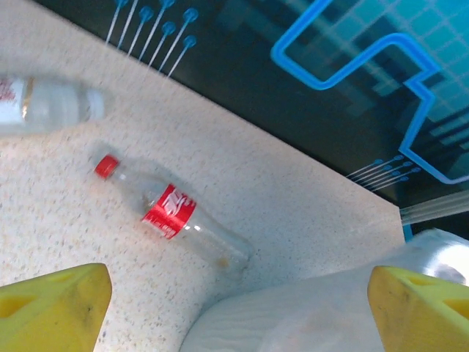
If I push the red cap seen at x=106, y=166 from its right side, will it move toward the centre or away from the centre of the photo? Answer: Away from the centre
Sweeping right in the camera image, does the gripper travel toward or away from the red cap seen at x=106, y=166? Answer: Away from
